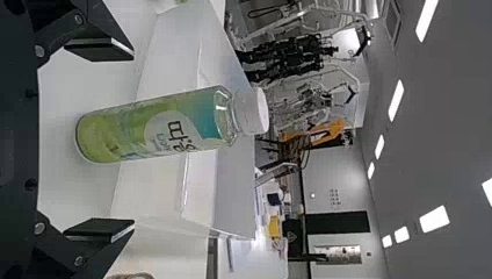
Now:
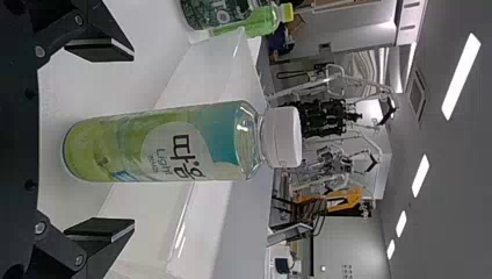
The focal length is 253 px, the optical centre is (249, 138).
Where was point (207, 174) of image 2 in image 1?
[198, 147]
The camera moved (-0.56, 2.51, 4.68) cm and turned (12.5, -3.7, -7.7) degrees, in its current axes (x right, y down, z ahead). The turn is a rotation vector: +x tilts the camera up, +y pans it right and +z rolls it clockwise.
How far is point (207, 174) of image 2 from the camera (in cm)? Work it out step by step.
In image 1: (198, 147)
Lens distortion: small
Without the rotation = (198, 147) rotated by (-12.5, 3.7, 7.7) degrees = (209, 197)
Disparity in y = 197 - 174 = 23 px
Pixels from centre = 197 - 138 = 59 px
Depth = (focal length * move down - pixels from centre * move ahead) / disparity = (253 * 2.51 - 59 * 4.68) / 23 = (635.03 - 276.12) / 23 = 358.91 / 23 = 15.6 cm
